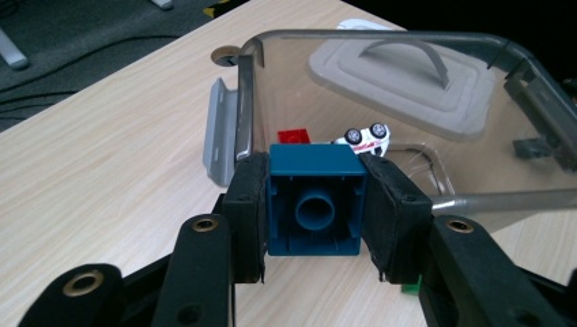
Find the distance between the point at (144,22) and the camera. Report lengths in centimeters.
~154 centimeters
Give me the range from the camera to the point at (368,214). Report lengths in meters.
~0.09 meters
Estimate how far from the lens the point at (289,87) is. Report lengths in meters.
~0.28 meters
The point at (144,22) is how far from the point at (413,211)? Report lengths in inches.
~72 inches
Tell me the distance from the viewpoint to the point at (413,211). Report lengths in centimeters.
~7 centimeters
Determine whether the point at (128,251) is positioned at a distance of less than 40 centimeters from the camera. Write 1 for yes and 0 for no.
1
